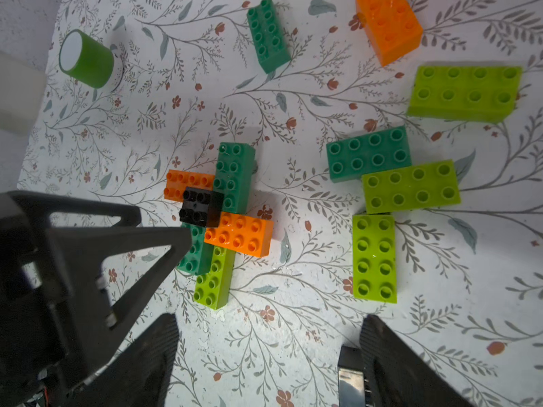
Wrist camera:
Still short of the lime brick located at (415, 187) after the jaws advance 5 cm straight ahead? yes
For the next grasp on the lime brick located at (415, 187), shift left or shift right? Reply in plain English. To grasp the lime brick located at (415, 187), the jaws have to slide right.
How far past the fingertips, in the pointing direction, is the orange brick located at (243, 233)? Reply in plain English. The forward offset of the orange brick located at (243, 233) from the gripper's fingertips along the approach axis is 113 mm.
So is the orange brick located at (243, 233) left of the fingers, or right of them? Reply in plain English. From the hand's current position, the orange brick located at (243, 233) is to the left.
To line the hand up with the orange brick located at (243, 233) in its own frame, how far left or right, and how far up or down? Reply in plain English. In gripper coordinates, pointing the fingers straight at the orange brick located at (243, 233) calls for a shift of 25 mm left and 33 mm down.
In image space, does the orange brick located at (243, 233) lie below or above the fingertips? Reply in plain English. The orange brick located at (243, 233) appears above the fingertips in the frame.
